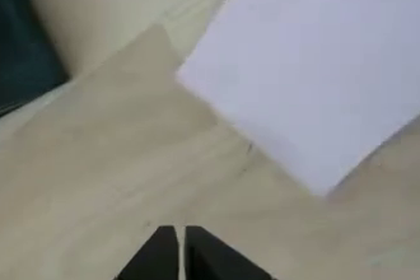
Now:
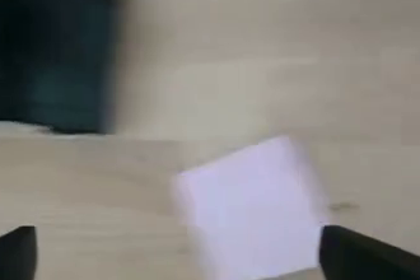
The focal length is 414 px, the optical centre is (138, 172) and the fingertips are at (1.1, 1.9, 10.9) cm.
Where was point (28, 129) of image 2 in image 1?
[3, 124]
